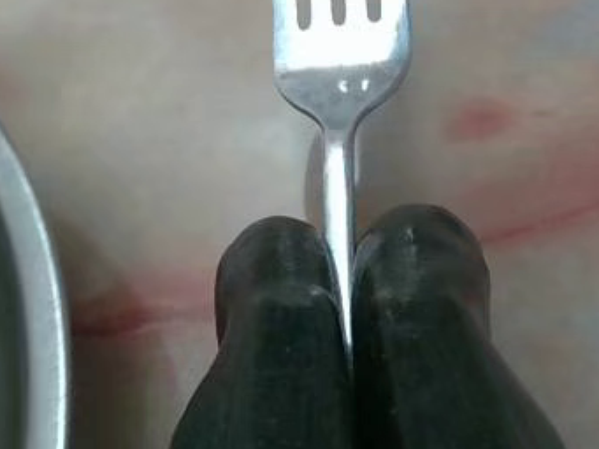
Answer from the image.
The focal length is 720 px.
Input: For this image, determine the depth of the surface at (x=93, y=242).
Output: 13.5 centimeters
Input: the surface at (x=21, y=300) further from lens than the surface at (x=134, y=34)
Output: No
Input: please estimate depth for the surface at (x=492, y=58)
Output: 14.6 centimeters
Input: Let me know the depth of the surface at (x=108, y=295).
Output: 12.9 centimeters
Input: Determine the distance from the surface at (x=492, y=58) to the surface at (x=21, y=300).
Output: 10.3 centimeters
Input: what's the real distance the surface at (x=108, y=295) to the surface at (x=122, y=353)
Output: 1.2 centimeters
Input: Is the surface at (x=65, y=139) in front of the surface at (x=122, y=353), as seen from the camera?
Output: No
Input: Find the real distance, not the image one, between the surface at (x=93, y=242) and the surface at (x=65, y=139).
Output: 2.8 centimeters
